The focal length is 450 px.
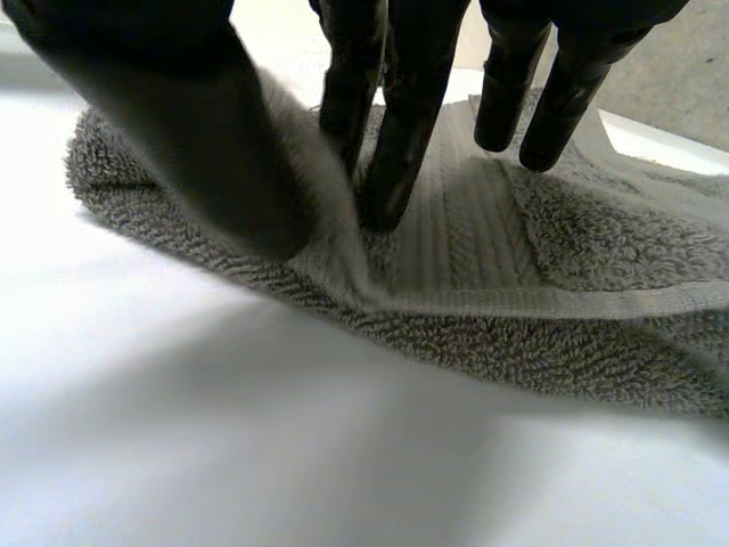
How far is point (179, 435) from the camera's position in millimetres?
130

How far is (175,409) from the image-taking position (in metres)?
0.136

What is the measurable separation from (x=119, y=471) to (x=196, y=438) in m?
0.021

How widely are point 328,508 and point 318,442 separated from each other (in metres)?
0.019

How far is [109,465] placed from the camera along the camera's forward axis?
122 millimetres

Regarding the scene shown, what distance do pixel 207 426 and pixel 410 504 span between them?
0.063 m

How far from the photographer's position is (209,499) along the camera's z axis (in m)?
0.118

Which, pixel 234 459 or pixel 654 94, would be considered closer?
pixel 234 459

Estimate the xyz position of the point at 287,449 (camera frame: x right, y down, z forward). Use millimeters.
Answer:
(-21, 53, 131)

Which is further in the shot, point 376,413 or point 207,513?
point 376,413

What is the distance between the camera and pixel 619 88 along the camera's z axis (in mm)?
708

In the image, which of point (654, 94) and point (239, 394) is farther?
point (654, 94)

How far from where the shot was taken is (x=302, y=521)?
0.384 feet

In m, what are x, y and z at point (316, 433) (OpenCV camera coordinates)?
(-0.013, 0.050, 0.136)

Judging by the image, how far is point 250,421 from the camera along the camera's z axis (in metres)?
0.136

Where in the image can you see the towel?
(568,250)

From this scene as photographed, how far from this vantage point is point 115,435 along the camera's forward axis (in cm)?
12.8

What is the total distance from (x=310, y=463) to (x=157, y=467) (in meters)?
0.042
